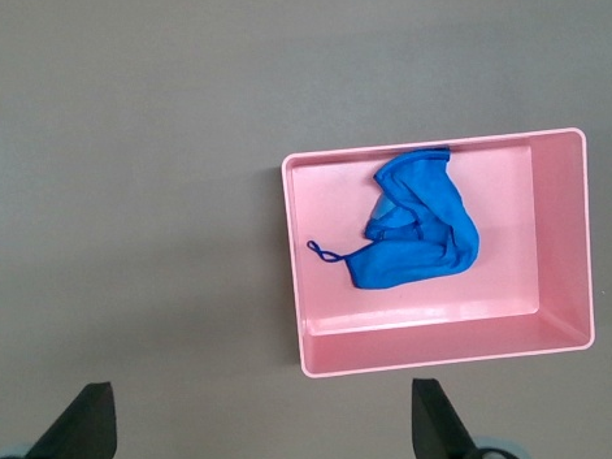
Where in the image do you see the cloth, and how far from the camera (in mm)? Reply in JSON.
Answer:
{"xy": [424, 230], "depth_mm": 609}

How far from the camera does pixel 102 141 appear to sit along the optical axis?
606 mm

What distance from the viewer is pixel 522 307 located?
2.148 ft

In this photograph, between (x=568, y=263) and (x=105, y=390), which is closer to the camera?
(x=105, y=390)

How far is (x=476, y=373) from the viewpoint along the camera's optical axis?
2.169ft

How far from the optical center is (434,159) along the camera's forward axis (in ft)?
1.920

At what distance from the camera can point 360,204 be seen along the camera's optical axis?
627mm

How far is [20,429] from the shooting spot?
651 millimetres

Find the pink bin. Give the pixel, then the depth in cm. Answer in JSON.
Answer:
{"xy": [437, 347], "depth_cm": 59.2}

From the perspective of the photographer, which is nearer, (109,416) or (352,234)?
(109,416)

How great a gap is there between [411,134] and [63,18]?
0.445m

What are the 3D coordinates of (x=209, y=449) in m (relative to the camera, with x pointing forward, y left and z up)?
(0.663, 0.125, -0.285)

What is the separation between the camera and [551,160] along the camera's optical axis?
58.4cm

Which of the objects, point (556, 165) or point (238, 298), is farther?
point (238, 298)

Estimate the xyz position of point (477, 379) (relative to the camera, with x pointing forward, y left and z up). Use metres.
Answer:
(0.662, -0.222, -0.193)

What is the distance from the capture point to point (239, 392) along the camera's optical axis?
65.4 centimetres

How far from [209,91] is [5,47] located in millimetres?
252

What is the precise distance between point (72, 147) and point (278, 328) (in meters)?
0.341

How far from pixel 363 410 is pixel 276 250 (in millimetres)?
238
